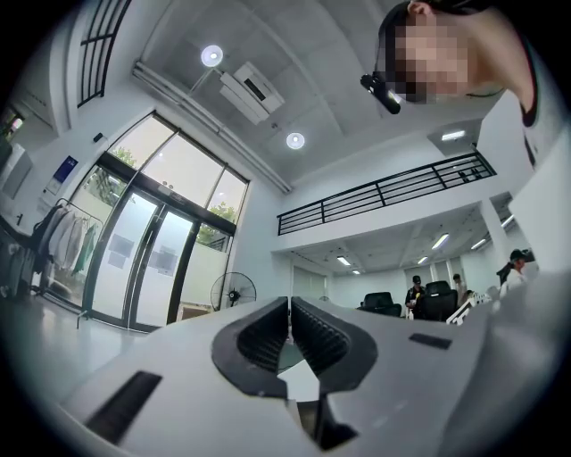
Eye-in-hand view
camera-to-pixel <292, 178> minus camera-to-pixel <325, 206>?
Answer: 1.26 meters
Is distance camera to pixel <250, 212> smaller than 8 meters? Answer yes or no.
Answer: yes
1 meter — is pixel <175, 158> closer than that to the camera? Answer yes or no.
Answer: no
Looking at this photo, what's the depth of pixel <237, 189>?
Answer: 4.10 meters
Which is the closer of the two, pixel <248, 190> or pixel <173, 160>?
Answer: pixel <173, 160>
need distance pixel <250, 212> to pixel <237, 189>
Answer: 0.99 meters
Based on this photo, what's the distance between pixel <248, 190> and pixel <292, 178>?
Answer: 1.86 meters
